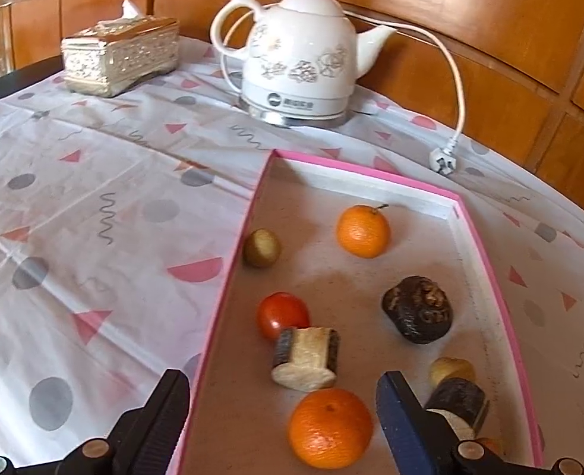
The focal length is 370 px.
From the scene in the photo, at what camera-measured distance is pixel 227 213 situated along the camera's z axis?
0.948 feet

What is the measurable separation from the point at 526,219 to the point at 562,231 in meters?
0.107

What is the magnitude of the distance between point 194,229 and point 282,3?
31.6 cm

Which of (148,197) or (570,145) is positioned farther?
(570,145)

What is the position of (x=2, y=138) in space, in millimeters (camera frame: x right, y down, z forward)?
(-363, -139, 343)

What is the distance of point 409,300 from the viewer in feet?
0.708

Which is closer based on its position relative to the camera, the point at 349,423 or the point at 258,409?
the point at 349,423

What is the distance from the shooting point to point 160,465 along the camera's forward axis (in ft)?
0.246

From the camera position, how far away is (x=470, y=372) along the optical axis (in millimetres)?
182

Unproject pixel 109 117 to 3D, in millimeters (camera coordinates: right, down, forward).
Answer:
(-228, -158, 403)

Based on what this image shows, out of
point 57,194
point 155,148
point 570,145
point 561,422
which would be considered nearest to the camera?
point 561,422

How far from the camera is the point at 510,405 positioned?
0.584 ft

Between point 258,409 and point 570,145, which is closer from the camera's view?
point 258,409

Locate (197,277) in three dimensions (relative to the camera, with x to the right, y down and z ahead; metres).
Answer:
(-0.062, 0.025, 0.232)

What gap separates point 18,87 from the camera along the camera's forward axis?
0.483 meters

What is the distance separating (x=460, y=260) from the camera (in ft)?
0.962

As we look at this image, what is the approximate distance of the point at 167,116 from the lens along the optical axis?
413 mm

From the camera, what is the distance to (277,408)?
0.561 feet

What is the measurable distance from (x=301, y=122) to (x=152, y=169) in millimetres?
201

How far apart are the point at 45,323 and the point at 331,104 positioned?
391 millimetres

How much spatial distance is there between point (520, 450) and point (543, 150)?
45.5 centimetres

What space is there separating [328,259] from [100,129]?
311mm

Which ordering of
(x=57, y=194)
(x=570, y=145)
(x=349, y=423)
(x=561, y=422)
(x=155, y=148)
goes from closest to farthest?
(x=349, y=423), (x=561, y=422), (x=57, y=194), (x=155, y=148), (x=570, y=145)
